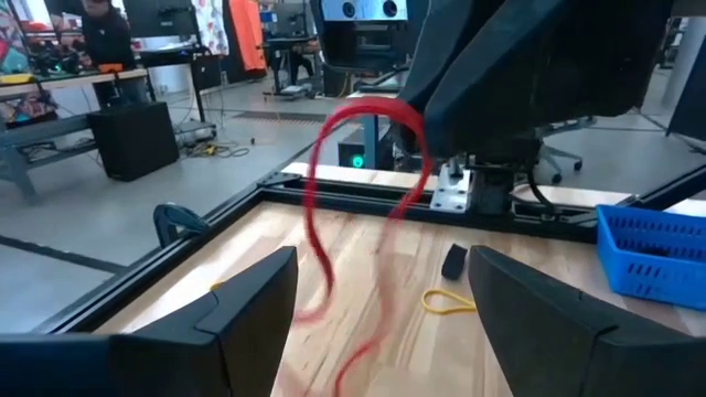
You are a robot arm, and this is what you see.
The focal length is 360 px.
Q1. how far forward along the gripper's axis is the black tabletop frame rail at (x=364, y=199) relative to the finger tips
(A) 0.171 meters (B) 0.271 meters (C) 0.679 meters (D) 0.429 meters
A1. D

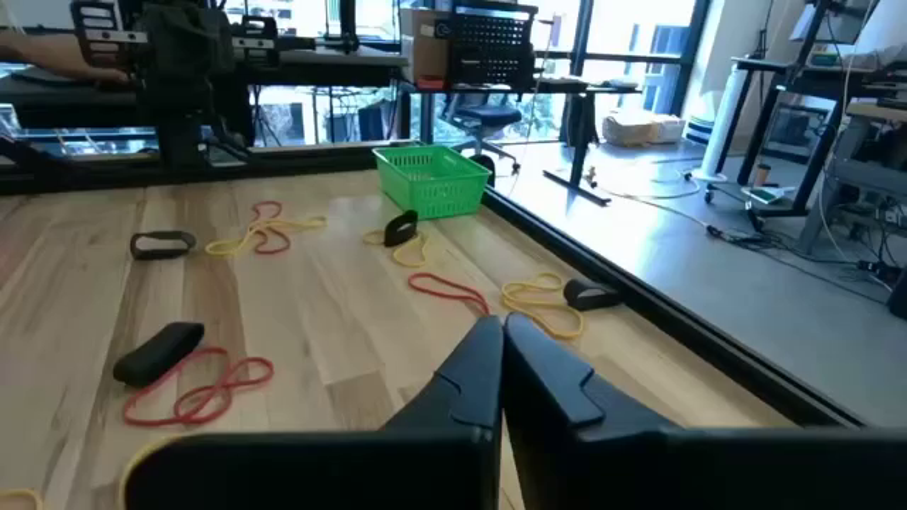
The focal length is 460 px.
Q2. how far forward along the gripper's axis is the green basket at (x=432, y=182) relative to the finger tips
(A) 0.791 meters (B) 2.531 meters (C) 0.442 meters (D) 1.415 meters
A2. C

